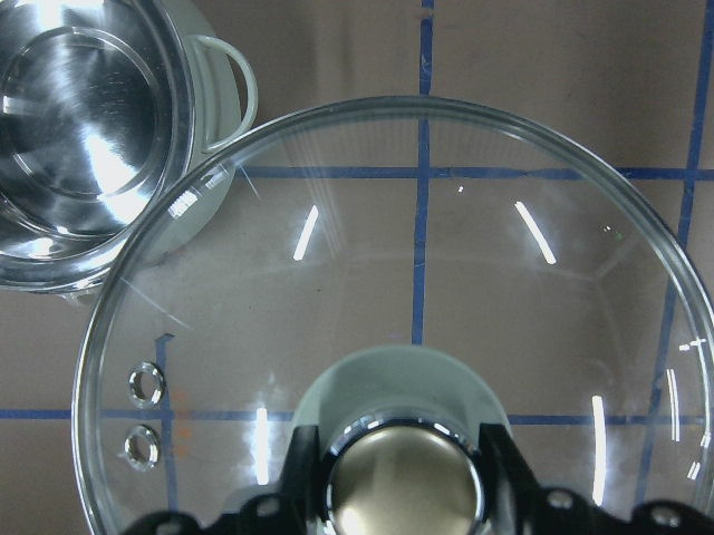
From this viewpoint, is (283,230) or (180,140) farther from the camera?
(283,230)

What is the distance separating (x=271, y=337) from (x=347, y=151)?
17.9 cm

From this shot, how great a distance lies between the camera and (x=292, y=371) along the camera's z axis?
1.521 feet

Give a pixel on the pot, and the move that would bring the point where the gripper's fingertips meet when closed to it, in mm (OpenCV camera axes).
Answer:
[78,112], offset (-233, -181, 248)

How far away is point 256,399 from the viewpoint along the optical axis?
46.7cm

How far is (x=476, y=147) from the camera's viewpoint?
0.45m

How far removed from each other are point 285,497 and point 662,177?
457mm

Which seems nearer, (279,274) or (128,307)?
(128,307)

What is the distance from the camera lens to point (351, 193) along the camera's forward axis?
455 millimetres

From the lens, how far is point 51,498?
1.730 ft

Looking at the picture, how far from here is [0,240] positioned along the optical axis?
37.7 cm

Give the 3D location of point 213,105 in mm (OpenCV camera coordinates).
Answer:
(-94, -105, 336)

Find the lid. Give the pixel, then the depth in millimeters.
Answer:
[424,256], 470 millimeters

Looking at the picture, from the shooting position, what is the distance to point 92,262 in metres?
0.35

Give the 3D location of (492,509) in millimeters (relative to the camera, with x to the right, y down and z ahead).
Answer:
(36, 66, 140)

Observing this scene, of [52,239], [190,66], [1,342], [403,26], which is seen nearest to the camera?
[190,66]

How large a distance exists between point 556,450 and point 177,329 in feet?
1.24

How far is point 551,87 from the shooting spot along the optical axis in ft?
1.44

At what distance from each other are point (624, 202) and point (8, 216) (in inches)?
16.56
